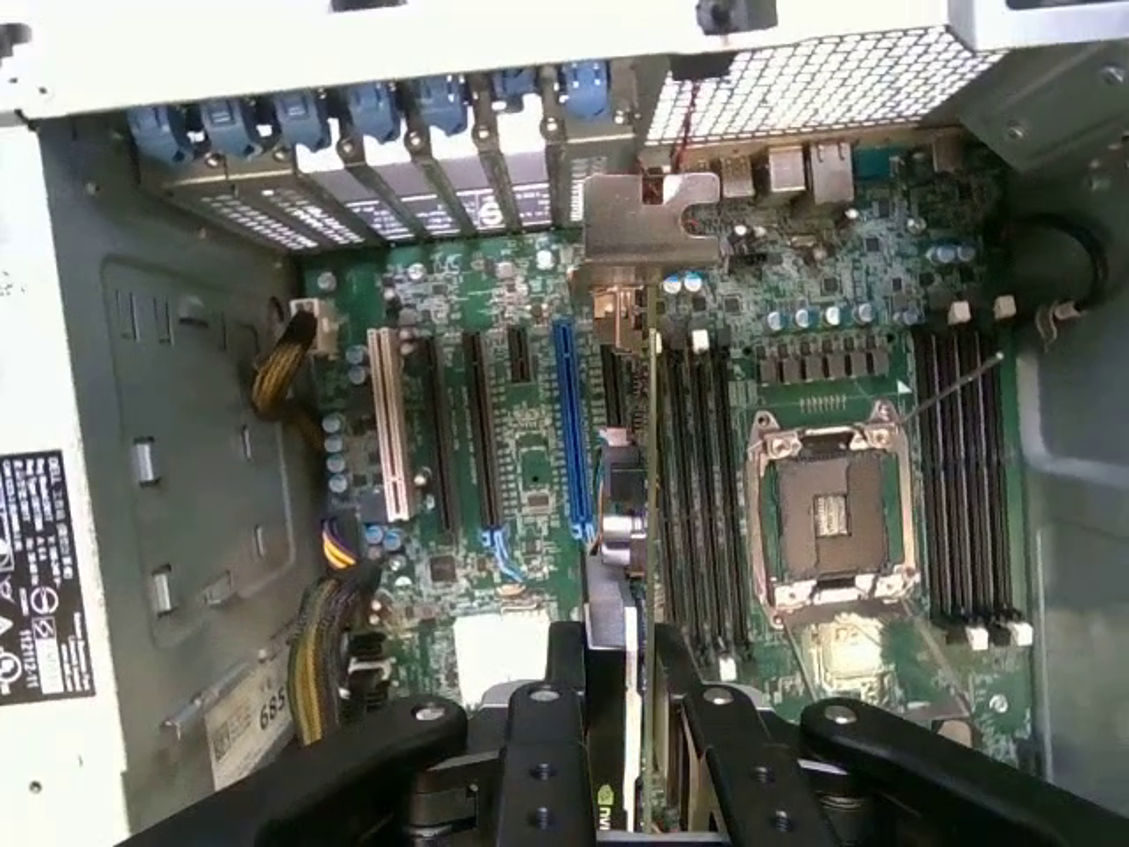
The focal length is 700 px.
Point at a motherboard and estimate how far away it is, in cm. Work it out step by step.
Pixel: (837, 475)
Opposite edges: (326, 486), (1017, 451)
Apparent span = √((1017 − 326)² + (486 − 451)²) = 692 px
Real span ≈ 31.7 cm
Depth = focal length × real span / apparent span = 700 × 31.7 / 692 = 32.1 cm
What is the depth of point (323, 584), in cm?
25.1
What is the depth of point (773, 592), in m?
0.319
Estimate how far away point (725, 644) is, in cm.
32.1
